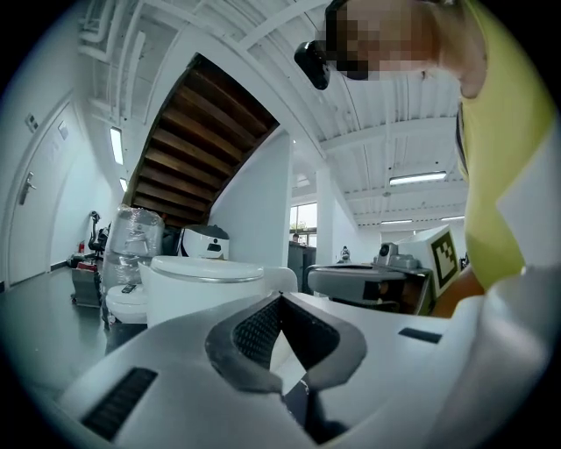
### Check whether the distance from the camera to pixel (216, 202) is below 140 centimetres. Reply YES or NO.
NO

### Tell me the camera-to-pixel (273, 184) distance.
Roughly 148 centimetres

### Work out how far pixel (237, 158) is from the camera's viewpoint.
Roughly 167 centimetres

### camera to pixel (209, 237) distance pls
Roughly 133 centimetres

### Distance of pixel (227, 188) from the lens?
Roughly 208 centimetres

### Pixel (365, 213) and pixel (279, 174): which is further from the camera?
Pixel (365, 213)

